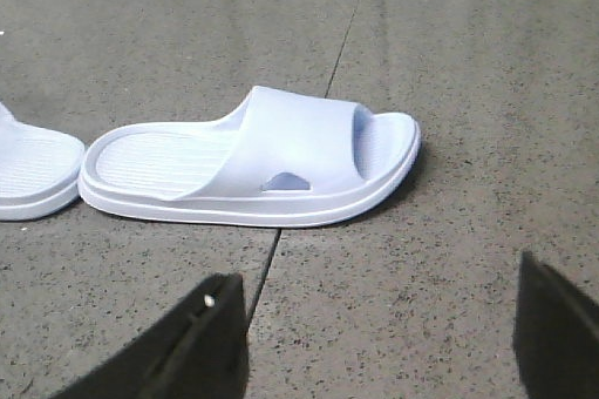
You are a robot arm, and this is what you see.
Measured from the fingertips, the slipper at (291, 161) is 26.4cm away.
